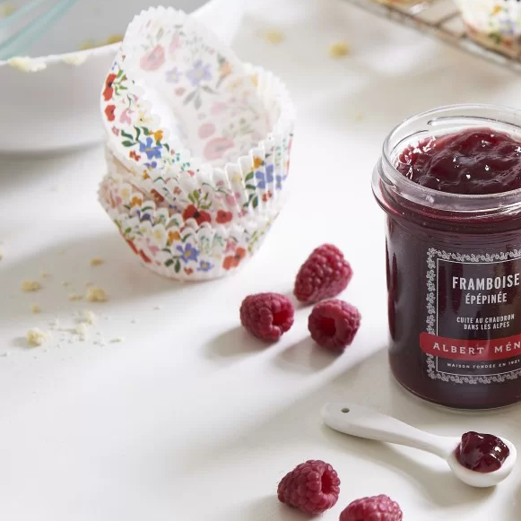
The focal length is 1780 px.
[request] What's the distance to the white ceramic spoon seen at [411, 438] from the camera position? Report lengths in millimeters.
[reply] 587
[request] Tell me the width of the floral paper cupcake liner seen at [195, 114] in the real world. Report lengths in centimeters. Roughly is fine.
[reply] 8
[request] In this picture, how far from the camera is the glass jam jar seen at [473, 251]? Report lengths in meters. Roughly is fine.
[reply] 0.57
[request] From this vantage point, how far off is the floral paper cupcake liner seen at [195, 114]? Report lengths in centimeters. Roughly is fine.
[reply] 67
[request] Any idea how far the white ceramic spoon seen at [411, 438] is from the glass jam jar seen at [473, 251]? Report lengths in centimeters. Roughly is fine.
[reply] 7
